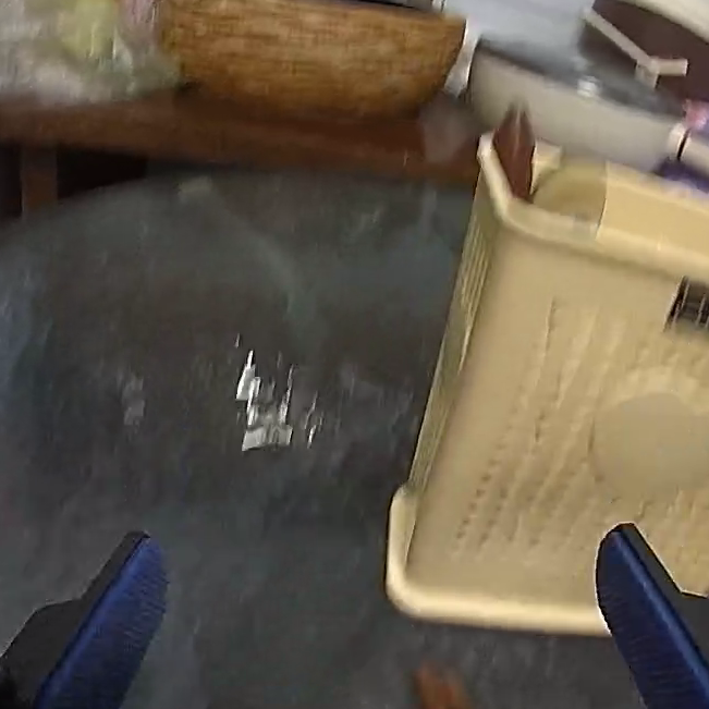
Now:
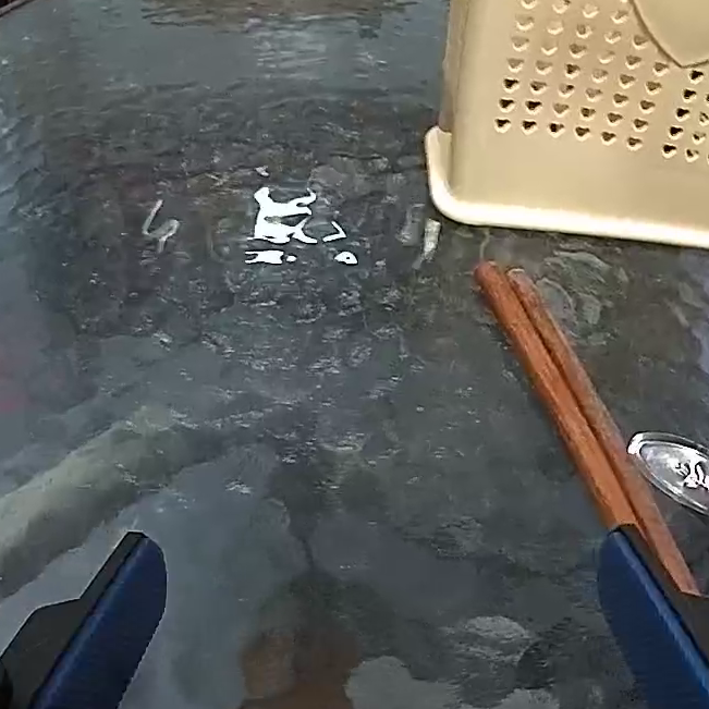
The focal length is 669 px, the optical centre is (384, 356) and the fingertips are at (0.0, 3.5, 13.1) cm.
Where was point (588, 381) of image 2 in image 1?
out of view
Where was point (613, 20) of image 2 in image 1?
[577, 466]
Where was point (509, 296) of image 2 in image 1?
[439, 702]
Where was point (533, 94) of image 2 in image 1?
[492, 516]
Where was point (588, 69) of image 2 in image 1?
[547, 500]
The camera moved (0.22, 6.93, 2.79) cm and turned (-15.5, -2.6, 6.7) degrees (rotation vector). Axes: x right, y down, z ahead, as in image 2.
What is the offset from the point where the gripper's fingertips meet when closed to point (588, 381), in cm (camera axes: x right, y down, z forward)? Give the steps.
Match in image 1: out of view, so can't triangulate
Depth ≈ 17.5 cm
Right of the camera ≈ 5.5 cm
Down from the camera ≈ 0.7 cm
From the fingertips = (right, down, depth) - fingertips = (5.5, 0.7, 17.5) - (0.0, 3.5, 13.1) = (5.5, -2.8, 4.4) cm
Would closing now pinch that exact spot? no
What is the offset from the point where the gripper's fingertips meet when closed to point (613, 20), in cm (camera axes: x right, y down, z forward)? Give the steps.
Match in image 1: (577, 466)
Lens distortion: too large to triangulate
Depth ≈ 16.5 cm
Right of the camera ≈ 6.5 cm
Down from the camera ≈ -9.6 cm
From the fingertips = (right, down, depth) - fingertips = (6.5, -9.6, 16.5) - (0.0, 3.5, 13.1) = (6.5, -13.1, 3.4) cm
Would closing now pinch that exact spot? no
